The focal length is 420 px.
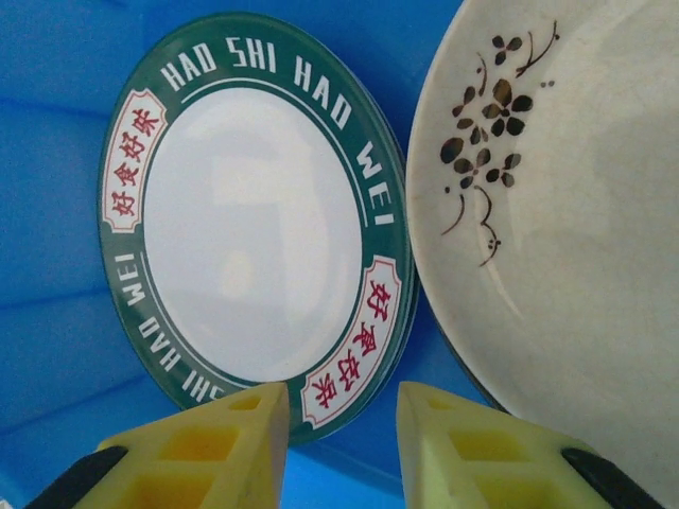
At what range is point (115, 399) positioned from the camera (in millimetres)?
230

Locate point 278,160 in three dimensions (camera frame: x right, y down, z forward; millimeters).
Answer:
(-24, -39, 172)

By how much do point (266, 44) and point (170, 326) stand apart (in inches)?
5.81

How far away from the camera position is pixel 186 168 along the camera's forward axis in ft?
0.653

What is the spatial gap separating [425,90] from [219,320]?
0.147 meters

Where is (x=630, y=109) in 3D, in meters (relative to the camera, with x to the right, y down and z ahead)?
(0.071, -0.035, 0.099)

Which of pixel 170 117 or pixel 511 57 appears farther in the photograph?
pixel 170 117

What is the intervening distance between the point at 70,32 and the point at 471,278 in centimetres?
21.7

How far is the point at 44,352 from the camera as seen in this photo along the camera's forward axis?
20.9 centimetres

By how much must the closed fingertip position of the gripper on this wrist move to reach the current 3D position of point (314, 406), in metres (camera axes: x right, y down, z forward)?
(-0.011, 0.027, 0.073)

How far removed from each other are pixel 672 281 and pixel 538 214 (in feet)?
0.114

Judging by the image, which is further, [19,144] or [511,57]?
[19,144]

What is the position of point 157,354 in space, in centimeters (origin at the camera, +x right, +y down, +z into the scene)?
(-9.7, 5.4, 22.3)

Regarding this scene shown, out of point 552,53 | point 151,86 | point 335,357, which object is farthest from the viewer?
point 151,86

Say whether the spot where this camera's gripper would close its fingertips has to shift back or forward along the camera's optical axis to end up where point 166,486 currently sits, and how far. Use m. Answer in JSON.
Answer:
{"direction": "back", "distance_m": 0.035}

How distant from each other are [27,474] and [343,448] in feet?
0.455

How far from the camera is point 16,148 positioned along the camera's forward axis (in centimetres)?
19.1

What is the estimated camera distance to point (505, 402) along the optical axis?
0.116 m

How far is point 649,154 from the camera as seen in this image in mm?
99

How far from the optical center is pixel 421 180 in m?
0.120

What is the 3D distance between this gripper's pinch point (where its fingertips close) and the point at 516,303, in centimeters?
6.0

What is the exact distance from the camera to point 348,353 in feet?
0.517

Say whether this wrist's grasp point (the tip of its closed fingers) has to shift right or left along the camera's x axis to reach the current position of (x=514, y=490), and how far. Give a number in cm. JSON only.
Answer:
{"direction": "right", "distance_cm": 2.4}

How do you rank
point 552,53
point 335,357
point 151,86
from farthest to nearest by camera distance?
point 151,86, point 335,357, point 552,53

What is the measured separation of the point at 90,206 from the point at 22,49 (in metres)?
0.075

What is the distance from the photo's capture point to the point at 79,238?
0.709 feet
